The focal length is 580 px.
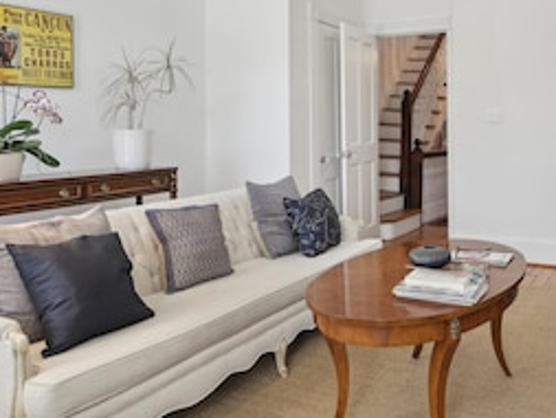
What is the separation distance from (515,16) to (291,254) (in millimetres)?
3007

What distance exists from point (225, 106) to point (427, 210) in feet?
10.2

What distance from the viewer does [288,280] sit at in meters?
2.98

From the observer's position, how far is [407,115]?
271 inches

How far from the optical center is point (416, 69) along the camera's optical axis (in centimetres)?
758

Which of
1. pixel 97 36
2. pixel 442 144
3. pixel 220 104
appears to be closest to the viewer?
pixel 97 36

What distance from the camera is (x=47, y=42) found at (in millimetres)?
3887

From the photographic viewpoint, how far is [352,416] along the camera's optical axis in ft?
8.21

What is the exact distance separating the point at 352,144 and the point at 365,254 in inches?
82.7

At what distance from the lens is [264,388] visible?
9.26 feet

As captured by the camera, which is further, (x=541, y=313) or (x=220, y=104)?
(x=220, y=104)

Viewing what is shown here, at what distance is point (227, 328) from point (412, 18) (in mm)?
3907

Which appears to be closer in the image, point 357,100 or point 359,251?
point 359,251

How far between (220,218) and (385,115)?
454cm

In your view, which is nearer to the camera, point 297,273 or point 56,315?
point 56,315

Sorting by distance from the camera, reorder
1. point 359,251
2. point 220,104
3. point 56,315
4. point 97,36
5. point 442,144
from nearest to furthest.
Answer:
point 56,315 < point 359,251 < point 97,36 < point 220,104 < point 442,144

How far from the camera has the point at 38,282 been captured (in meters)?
2.33

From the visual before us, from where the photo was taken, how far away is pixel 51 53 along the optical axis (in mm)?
3916

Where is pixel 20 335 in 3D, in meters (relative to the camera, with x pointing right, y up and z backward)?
(-0.76, -0.36, -2.05)

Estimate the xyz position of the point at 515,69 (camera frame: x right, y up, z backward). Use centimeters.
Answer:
(211, 123, -470)

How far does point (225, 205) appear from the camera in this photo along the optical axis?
3466 mm

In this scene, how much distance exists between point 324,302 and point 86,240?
0.96 meters

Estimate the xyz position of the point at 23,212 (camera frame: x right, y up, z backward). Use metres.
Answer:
(-1.30, 0.02, -3.42)
